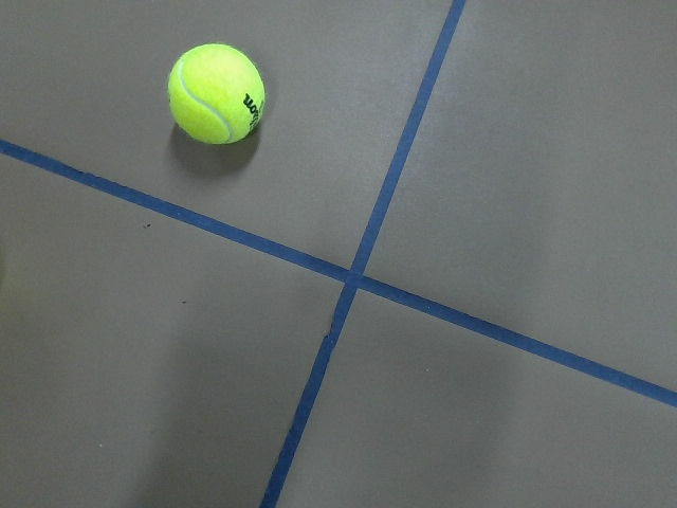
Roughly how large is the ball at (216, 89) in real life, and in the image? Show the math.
Actual size ≈ 6.6 cm
Edge pixels: (216, 43), (216, 143)
Size in pixels = 143 − 43 = 100 px
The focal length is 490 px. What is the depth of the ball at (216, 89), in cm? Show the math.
Distance = focal length × actual size ÷ size in pixels = 490 × 6.6 ÷ 100 = 32.3 cm
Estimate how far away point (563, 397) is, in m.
0.348
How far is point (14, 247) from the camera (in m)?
0.361
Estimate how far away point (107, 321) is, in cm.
35.2
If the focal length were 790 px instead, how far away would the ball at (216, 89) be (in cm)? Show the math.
Distance = focal length × actual size ÷ size in pixels = 790 × 6.6 ÷ 100 = 52.1 cm
